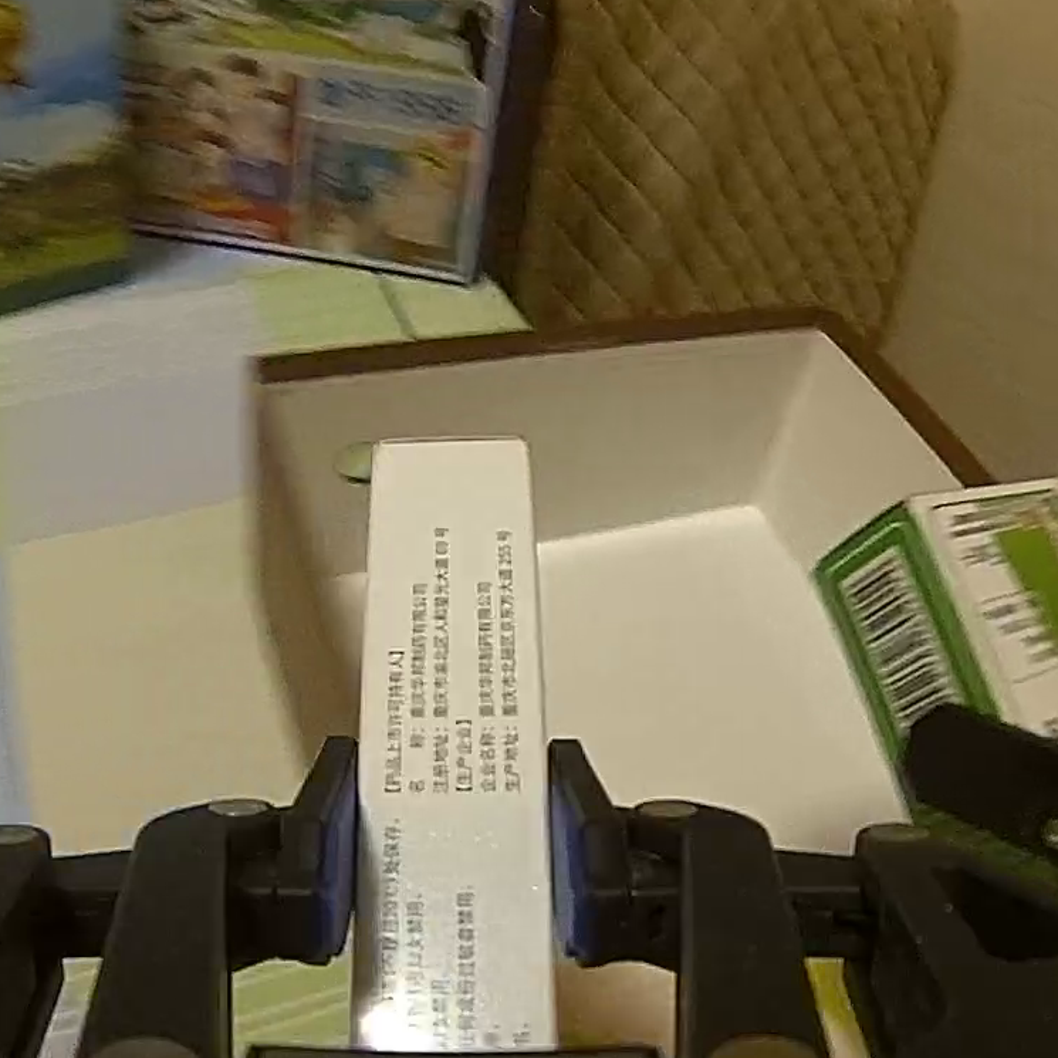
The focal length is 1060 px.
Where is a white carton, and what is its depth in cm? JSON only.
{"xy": [450, 625], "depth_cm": 15.1}
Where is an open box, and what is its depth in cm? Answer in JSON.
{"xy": [784, 412], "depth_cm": 46.2}
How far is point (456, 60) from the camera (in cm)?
51.8
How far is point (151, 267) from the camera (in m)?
0.591
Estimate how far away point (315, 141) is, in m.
0.559
